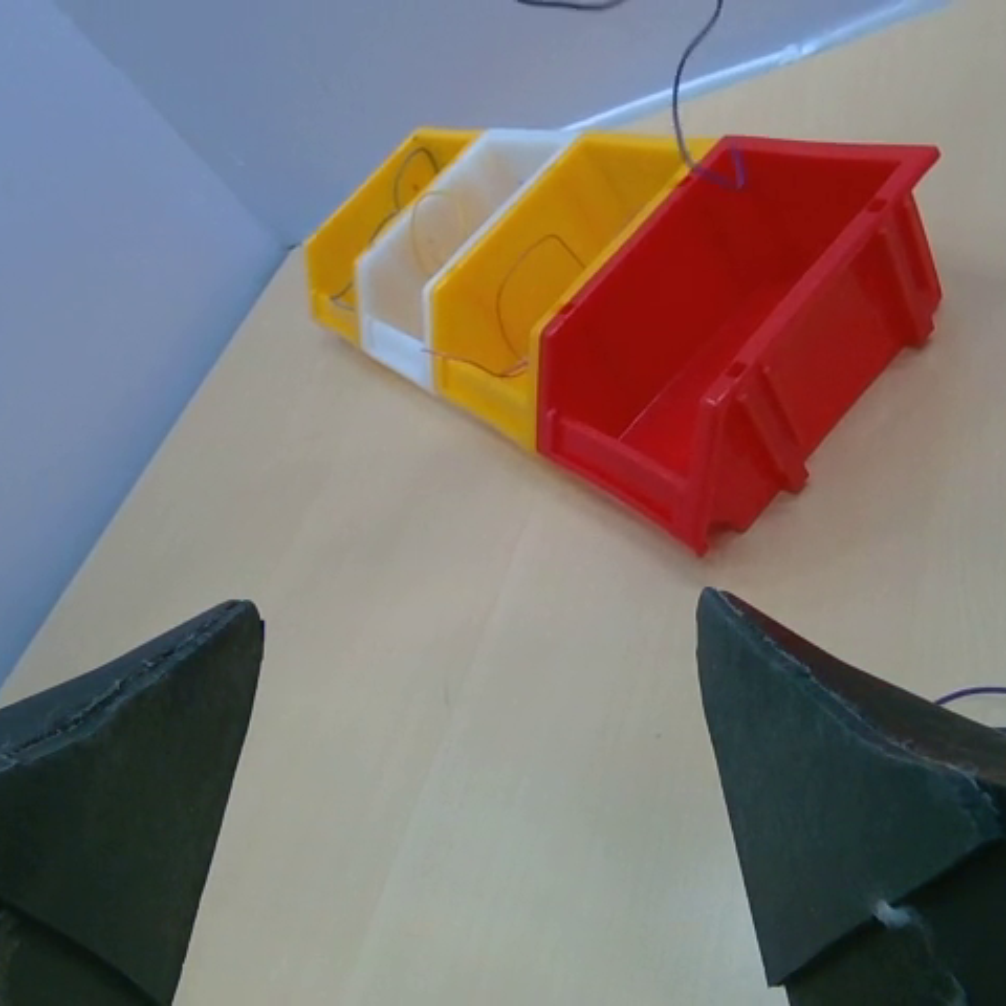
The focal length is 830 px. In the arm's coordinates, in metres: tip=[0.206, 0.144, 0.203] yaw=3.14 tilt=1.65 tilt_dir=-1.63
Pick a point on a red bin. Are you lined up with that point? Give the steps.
Red bin: at (828, 294)
Spot straight below the gripper: (820, 926)
Gap right in the picture ≈ 0.086 m
Gap up in the picture ≈ 0.198 m
Picture right, in the arm's axes = (cos(yaw), sin(yaw)) = (cos(3.14), sin(3.14)) = (-1.000, 0.002)
Picture up, in the arm's axes = (-sin(yaw), cos(yaw)) = (-0.002, -1.000)
Move = gap right · picture right + gap up · picture up = 0.086 · (-1.000, 0.002) + 0.198 · (-0.002, -1.000) = (-0.086, -0.198) m
Target = tip + move = (0.206, 0.144) + (-0.086, -0.198) = (0.120, -0.054) m
Length of the move = √((-0.086)² + (-0.198)²) = 0.216 m
Lined up (within 0.02 m)? 0.216 ≥ 0.02, so no
